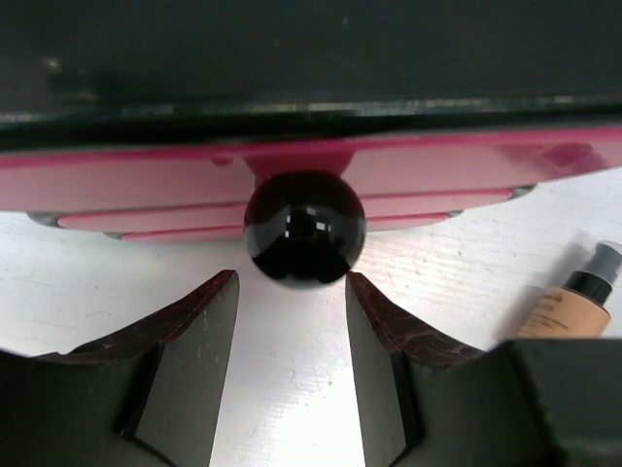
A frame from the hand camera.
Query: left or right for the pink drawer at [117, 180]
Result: Left, I think.
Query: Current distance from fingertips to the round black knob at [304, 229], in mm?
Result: About 61 mm from the round black knob at [304, 229].
